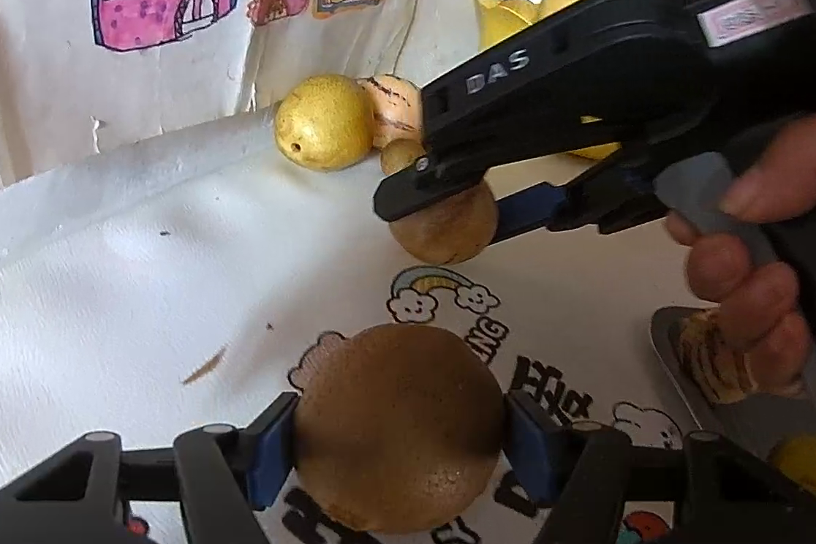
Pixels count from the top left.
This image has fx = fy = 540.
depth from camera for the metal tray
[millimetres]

229

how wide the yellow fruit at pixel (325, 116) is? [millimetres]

53

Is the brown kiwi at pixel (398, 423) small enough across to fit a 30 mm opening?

No

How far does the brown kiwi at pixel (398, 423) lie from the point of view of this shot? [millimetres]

123

